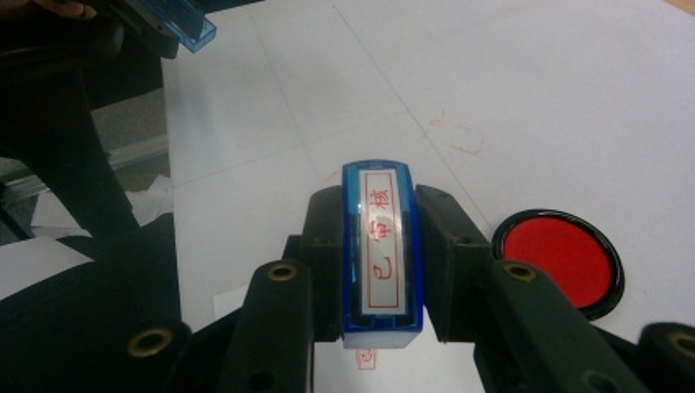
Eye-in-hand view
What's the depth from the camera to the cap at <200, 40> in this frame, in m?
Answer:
About 0.227 meters
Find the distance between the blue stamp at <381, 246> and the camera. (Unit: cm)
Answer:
About 8.6 centimeters
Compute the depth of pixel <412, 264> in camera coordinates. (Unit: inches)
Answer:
About 3.4 inches
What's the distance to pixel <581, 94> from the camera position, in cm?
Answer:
About 28.9 centimeters
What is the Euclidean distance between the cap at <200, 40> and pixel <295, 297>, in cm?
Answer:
About 21.9 centimeters
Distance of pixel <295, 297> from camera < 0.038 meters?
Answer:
No
